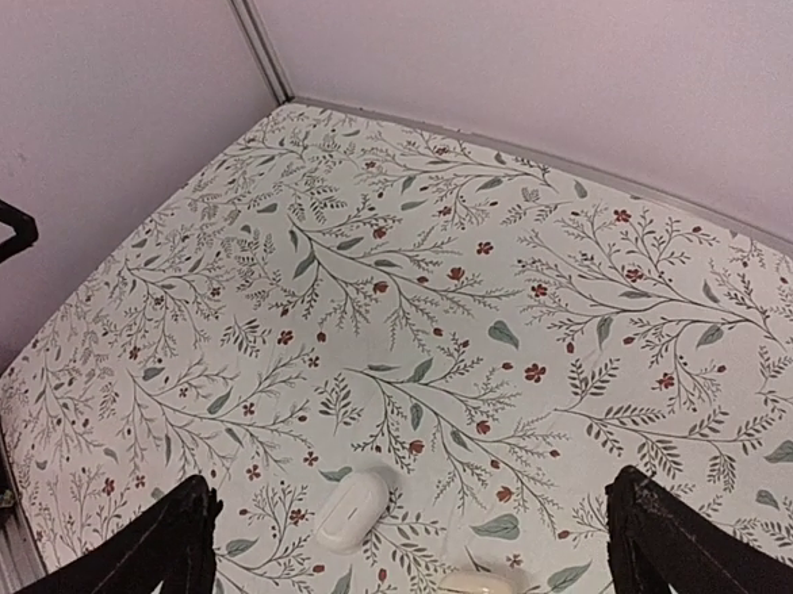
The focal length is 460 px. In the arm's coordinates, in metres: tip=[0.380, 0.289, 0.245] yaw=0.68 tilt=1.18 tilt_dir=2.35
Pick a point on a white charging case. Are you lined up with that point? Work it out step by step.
White charging case: at (356, 505)
Where the gripper would land if it went straight down: (493, 566)
Gap right in the image ≈ -0.095 m
Gap up in the image ≈ 0.050 m
Image right, in the arm's axes = (cos(yaw), sin(yaw)) = (cos(0.68), sin(0.68)) = (0.778, 0.629)
Image up, in the arm's axes = (-sin(yaw), cos(yaw)) = (-0.629, 0.778)
Move = gap right · image right + gap up · image up = -0.095 · (0.778, 0.629) + 0.050 · (-0.629, 0.778) = (-0.105, -0.021) m
Target = tip + move = (0.380, 0.289) + (-0.105, -0.021) = (0.275, 0.268) m
Length of the move = √((-0.105)² + (-0.021)²) = 0.107 m
Lined up (within 0.02 m)? 0.107 ≥ 0.02, so no
